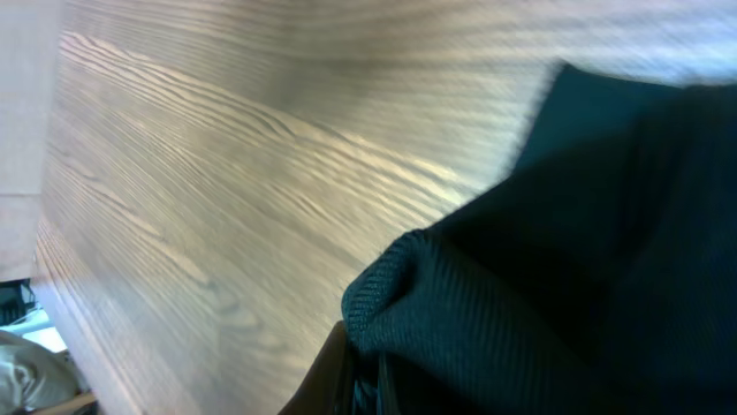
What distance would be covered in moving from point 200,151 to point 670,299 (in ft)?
1.137

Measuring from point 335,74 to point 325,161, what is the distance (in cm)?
6.0

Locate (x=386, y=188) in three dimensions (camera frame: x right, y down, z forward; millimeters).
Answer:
(13, -11, 232)

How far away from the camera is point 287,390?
0.925ft

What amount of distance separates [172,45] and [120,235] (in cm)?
22.7

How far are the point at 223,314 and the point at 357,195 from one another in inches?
6.95

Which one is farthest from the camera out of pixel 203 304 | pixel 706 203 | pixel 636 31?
pixel 203 304

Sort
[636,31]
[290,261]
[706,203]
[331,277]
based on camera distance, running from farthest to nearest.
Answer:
[290,261], [331,277], [636,31], [706,203]

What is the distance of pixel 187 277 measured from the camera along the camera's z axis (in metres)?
0.357

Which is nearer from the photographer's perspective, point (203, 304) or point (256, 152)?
point (256, 152)

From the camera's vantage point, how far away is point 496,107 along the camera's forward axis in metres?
0.195

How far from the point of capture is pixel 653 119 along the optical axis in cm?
15.0

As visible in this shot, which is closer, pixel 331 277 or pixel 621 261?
pixel 621 261

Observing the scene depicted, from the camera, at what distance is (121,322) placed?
0.438 meters

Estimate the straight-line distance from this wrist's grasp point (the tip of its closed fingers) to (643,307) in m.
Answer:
0.122

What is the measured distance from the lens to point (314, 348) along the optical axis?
0.872ft

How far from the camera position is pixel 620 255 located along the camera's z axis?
153 mm

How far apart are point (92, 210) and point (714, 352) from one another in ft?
1.945

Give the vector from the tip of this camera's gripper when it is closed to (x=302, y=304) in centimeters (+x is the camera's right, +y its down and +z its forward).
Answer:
(-4.6, 3.8, 17.8)

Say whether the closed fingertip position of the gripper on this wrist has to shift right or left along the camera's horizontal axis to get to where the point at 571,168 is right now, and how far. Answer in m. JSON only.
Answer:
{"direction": "right", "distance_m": 0.091}

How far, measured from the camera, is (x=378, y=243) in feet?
0.774

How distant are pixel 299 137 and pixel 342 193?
5.7 centimetres

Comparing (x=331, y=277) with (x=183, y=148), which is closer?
(x=331, y=277)

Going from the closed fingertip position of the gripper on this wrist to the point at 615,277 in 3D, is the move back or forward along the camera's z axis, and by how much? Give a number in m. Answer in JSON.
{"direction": "forward", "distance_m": 0.058}

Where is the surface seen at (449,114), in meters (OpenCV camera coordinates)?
(0.047, -0.051, 0.209)

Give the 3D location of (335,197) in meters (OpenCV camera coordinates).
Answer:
(-0.020, -0.006, 0.255)

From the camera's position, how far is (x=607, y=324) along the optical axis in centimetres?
15.2
